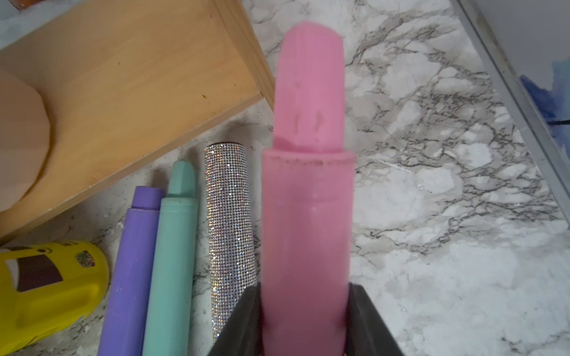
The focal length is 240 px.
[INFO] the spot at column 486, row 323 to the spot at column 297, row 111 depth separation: 12.4 cm
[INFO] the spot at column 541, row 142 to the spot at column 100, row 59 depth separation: 4.6 cm
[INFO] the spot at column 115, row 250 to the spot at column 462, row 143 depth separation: 4.7 cm
